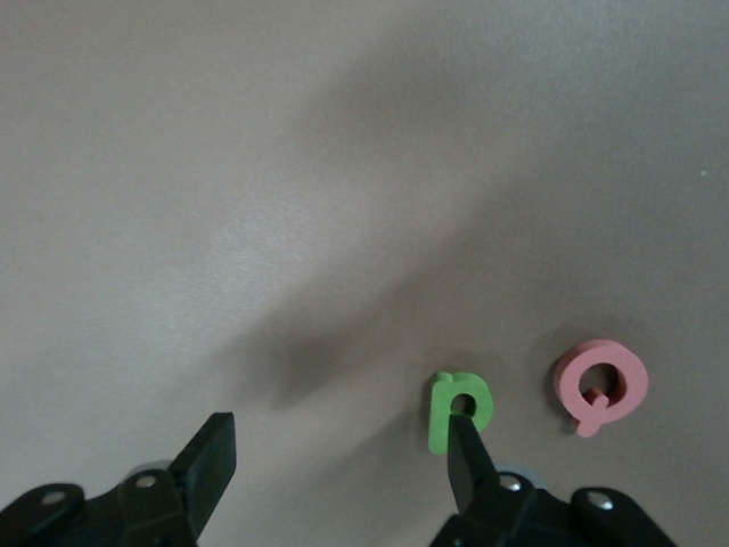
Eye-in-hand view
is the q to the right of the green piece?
yes, it is

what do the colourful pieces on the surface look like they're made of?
they look like they're made of foam.

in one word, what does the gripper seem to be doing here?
grasping

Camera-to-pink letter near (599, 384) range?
I'd estimate 0.176m.

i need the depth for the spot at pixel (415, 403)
Roughly 0.181m.

